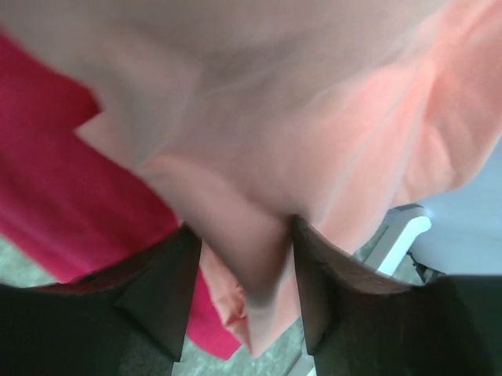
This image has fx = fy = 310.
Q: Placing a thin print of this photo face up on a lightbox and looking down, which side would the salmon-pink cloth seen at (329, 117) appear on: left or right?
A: right
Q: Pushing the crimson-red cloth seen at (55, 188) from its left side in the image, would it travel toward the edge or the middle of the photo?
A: the middle
